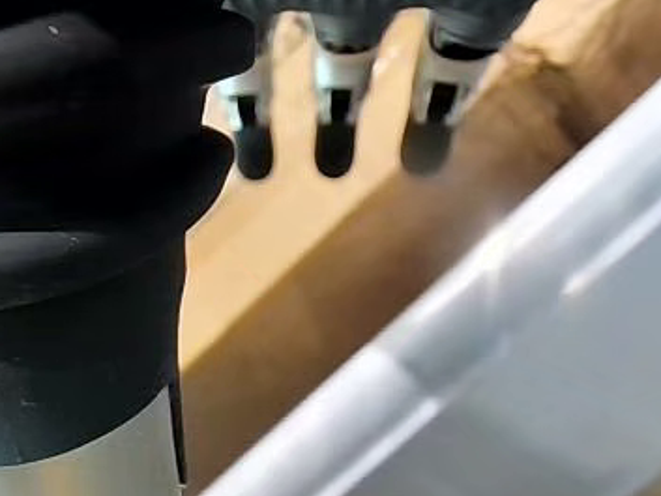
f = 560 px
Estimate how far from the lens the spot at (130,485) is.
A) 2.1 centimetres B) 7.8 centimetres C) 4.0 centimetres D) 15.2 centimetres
B
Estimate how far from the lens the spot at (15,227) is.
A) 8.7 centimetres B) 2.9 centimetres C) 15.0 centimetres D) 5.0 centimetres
D
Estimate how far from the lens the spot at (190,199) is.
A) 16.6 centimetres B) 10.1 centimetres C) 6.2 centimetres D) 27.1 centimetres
C
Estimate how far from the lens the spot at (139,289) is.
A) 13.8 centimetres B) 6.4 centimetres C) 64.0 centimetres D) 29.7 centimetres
B
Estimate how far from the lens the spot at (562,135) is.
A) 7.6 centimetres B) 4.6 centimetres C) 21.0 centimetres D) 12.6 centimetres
C
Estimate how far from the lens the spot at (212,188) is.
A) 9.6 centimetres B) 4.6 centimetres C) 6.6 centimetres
C
